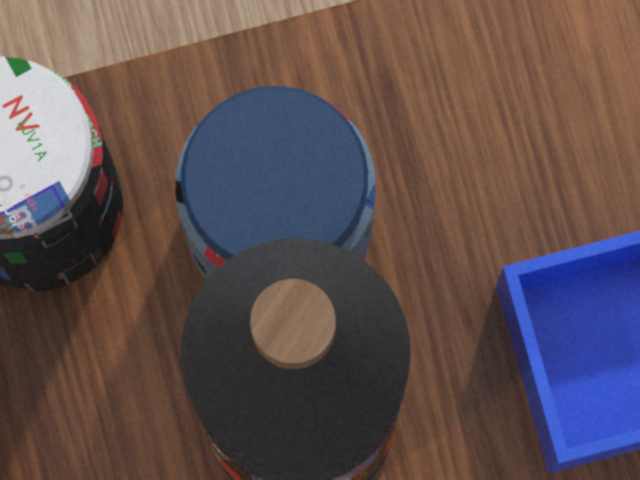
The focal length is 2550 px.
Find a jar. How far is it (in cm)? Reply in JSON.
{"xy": [274, 176], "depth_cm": 110.6}
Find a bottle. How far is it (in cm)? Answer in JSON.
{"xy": [297, 363], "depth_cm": 89.5}
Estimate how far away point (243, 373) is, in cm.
93.3
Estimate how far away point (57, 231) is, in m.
1.097
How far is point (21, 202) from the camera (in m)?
1.079
